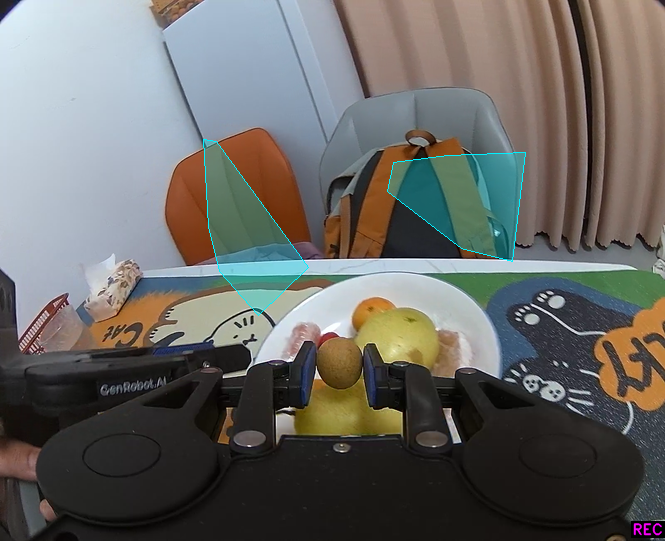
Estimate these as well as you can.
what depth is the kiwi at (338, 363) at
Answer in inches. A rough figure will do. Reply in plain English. The depth of the kiwi at (338, 363) is 5 inches.
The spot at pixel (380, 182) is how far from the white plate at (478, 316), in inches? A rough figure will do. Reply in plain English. From the white plate at (478, 316) to the spot at pixel (380, 182) it is 18 inches.
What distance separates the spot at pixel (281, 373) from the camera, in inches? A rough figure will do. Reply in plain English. From where the picture was taken, the spot at pixel (281, 373) is about 4 inches away.
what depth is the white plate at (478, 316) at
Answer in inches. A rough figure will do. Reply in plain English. Looking through the camera, the white plate at (478, 316) is about 10 inches away.
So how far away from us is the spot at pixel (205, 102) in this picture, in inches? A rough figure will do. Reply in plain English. Judging by eye, the spot at pixel (205, 102) is 37 inches from the camera.
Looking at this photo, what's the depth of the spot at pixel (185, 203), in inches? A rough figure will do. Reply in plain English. Seen from the camera, the spot at pixel (185, 203) lies at a depth of 38 inches.
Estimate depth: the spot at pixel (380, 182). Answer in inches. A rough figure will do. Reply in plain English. The distance between the lens and the spot at pixel (380, 182) is 25 inches.
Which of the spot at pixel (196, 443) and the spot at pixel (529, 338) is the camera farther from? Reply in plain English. Between the spot at pixel (196, 443) and the spot at pixel (529, 338), the greater distance from the camera belongs to the spot at pixel (529, 338).
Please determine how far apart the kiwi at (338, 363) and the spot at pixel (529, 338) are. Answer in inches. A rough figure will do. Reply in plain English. The direct distance between the kiwi at (338, 363) and the spot at pixel (529, 338) works out to 9 inches.
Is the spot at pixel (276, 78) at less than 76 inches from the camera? yes
